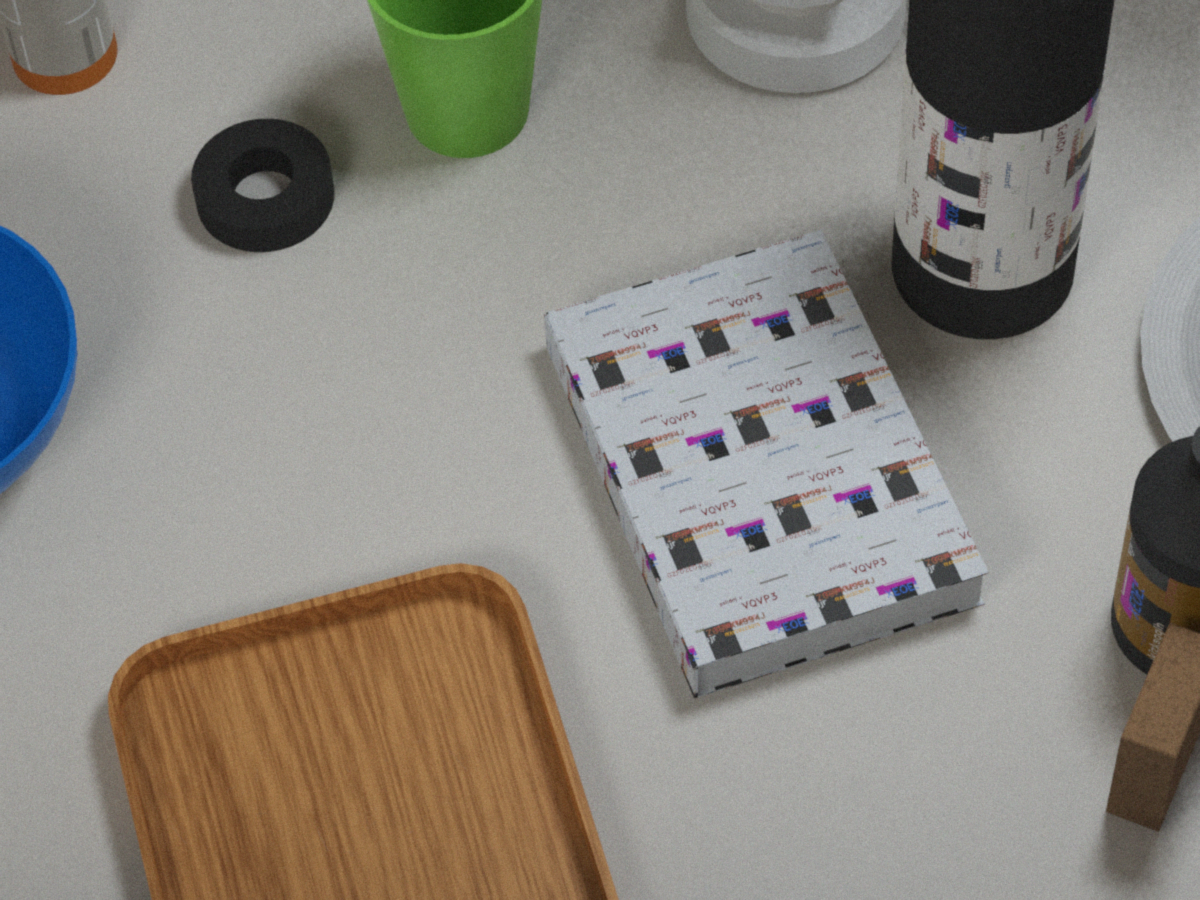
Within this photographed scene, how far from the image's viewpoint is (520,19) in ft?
5.177

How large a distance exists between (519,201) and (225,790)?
34.7 cm

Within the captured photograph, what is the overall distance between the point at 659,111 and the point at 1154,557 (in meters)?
0.392

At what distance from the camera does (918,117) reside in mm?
1490

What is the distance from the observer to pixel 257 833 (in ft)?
4.781

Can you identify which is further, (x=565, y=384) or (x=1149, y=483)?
(x=565, y=384)

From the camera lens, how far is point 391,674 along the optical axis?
149.9 cm

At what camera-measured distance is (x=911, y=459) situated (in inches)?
59.97

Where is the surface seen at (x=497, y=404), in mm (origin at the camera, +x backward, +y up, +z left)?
(-1581, 21, 48)

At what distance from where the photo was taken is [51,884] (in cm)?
145.0

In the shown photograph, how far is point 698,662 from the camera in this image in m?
1.469

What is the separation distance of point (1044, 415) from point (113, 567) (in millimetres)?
437

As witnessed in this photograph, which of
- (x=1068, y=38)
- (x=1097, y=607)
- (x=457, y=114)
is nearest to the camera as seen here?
(x=1068, y=38)

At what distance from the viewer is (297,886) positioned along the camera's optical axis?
1443 mm

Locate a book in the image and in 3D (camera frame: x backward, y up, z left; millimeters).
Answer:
(762,463), at (-1525, -6, -74)

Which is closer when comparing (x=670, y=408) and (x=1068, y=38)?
(x=1068, y=38)

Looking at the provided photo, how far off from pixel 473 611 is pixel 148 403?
0.644ft

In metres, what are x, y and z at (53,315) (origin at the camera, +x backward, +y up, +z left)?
(-1.565, 0.063, 0.254)
